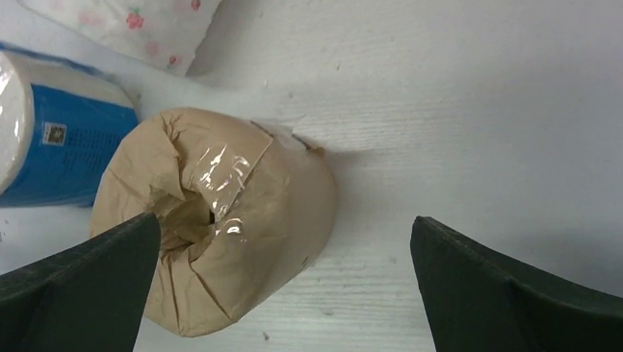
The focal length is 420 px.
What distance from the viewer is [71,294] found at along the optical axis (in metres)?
0.087

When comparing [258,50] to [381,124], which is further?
[258,50]

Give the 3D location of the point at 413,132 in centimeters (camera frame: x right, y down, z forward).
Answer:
(6.4, -2.8, 26.7)

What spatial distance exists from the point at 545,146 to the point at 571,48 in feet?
0.188

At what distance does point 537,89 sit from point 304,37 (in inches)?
5.92

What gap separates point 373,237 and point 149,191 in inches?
5.70

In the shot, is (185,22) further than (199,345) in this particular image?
No

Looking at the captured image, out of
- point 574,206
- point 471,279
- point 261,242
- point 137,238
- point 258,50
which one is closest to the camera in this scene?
point 471,279

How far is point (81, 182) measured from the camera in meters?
0.292

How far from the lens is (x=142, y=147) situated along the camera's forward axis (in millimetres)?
189

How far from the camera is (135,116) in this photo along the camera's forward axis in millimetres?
329

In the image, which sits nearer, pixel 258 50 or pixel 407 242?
pixel 407 242

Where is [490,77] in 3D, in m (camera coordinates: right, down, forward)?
(0.107, -0.059, 0.253)

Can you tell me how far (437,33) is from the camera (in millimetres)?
263

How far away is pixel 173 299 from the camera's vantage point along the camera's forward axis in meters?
0.191

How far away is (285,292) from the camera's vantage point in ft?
0.955

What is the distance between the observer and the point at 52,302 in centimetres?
7.9

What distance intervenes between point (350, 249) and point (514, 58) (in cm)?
15.4

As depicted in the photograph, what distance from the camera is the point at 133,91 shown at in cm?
33.5

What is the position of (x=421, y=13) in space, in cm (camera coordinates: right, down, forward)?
(7.0, -10.3, 26.6)

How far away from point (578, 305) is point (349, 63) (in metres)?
0.232

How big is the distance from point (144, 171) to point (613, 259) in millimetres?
250

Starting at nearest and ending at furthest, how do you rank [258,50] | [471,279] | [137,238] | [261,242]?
[471,279]
[137,238]
[261,242]
[258,50]
